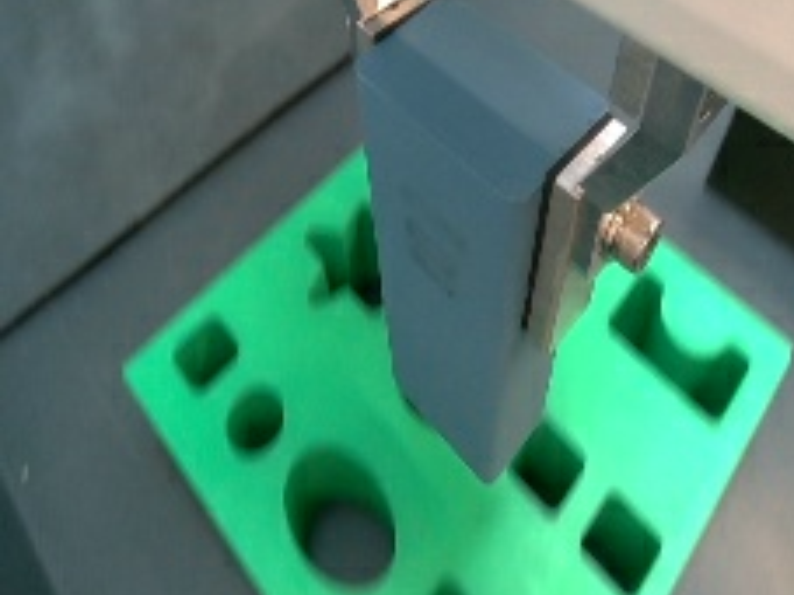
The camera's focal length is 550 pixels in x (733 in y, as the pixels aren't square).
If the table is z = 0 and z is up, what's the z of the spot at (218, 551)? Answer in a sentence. It's 0.0 cm up.
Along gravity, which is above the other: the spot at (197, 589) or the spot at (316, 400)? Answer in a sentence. The spot at (316, 400) is higher.
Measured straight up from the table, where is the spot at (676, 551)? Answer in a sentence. It's 4.8 cm up.
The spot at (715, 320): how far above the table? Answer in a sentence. Its height is 4.9 cm.
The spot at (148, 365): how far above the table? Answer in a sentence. Its height is 4.8 cm.
